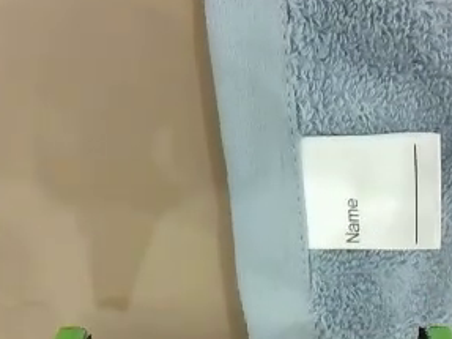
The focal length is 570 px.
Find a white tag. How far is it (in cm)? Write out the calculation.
Position in the image: (374, 185)
Edge pixels: (304, 191), (440, 191)
Span in the image = 440 - 304 = 136 px
True span ≈ 3.6 cm
Depth = focal length · true span / span in the image = 570 · 3.6 / 136 = 15.1 cm
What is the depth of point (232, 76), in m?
0.131
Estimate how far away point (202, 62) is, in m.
0.130
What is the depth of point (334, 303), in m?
0.156
